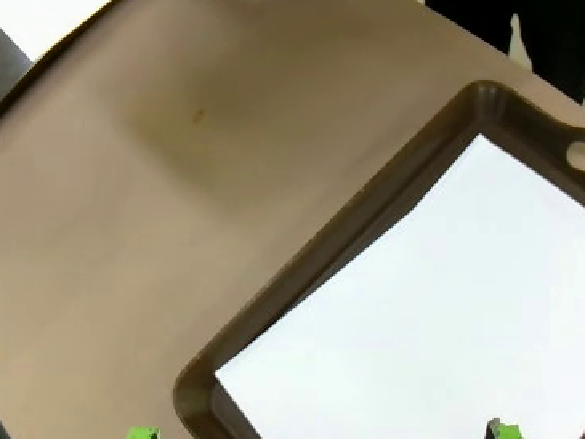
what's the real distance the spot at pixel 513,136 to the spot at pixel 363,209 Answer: 151 millimetres
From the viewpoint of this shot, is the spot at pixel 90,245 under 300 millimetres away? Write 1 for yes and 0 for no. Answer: 0
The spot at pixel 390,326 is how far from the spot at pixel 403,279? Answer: 40 millimetres
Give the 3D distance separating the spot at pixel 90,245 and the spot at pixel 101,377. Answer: 133 millimetres
